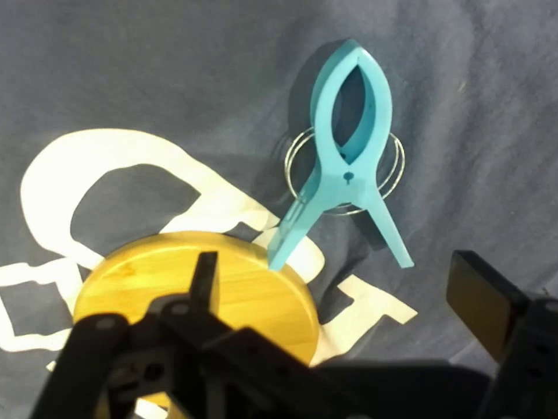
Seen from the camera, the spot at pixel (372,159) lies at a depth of 0.211 metres.
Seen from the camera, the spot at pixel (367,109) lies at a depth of 0.206 metres.
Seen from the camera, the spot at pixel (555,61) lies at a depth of 0.204 metres.
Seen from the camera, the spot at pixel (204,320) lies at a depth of 0.109 metres.
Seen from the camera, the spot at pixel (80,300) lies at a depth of 0.260 metres.
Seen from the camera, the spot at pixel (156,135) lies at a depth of 0.214 metres.
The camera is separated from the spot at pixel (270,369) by 0.086 metres.
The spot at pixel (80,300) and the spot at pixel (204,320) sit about 0.186 metres from each other.
